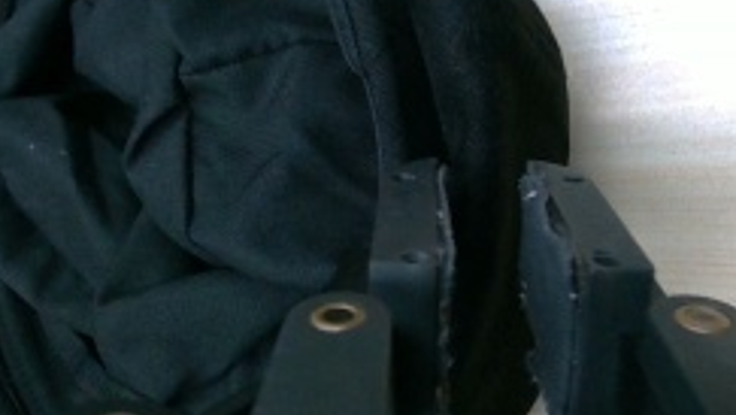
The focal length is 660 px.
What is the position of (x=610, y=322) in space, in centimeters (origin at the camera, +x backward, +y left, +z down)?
(-7.6, -2.8, 1.3)

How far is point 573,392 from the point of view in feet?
0.26

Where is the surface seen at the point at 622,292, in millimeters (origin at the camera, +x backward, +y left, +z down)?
(-74, -29, 10)

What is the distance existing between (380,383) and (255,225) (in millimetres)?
84

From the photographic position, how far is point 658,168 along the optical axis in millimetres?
157

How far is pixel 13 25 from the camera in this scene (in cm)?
21.6

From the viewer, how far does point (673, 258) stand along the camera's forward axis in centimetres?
15.4

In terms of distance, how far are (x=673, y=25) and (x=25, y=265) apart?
20.2 centimetres

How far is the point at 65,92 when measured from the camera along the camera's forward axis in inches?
8.60

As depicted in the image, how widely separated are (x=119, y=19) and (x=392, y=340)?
15.5 centimetres

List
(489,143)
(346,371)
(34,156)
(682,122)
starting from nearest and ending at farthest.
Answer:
1. (346,371)
2. (489,143)
3. (682,122)
4. (34,156)

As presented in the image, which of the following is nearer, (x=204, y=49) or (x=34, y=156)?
(x=204, y=49)

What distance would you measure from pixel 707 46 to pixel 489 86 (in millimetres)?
78

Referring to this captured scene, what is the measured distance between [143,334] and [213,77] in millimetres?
69

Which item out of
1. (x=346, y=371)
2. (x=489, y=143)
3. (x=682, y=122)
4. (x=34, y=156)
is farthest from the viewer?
(x=34, y=156)

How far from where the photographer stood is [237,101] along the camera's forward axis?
0.522 feet

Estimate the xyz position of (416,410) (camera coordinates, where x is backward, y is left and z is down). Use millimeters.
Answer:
(-81, -6, 25)

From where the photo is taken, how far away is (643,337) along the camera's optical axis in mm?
73

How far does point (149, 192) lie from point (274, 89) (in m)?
0.04

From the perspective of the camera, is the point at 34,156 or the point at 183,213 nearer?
the point at 183,213

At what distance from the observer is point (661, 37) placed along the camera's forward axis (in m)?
0.16

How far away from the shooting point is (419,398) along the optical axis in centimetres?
8.1

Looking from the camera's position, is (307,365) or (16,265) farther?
(16,265)
